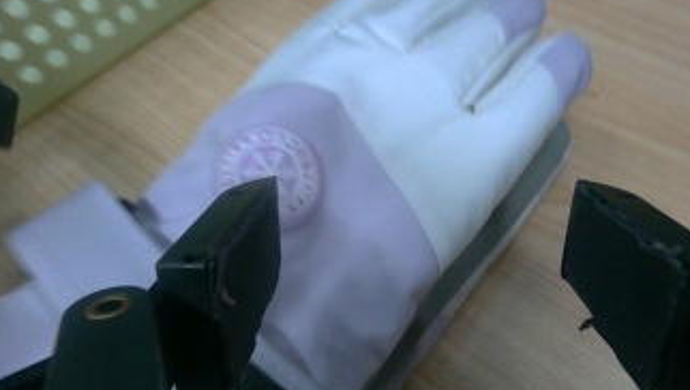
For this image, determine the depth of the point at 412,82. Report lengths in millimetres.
Approximately 139 mm.
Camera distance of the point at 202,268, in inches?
It's about 2.6 in away.
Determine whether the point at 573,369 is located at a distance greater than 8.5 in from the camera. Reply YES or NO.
NO
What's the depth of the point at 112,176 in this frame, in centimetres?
23.4 cm from the camera.
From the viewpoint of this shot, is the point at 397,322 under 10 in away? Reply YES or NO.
YES
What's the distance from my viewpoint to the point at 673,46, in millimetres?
It's 239 mm away.
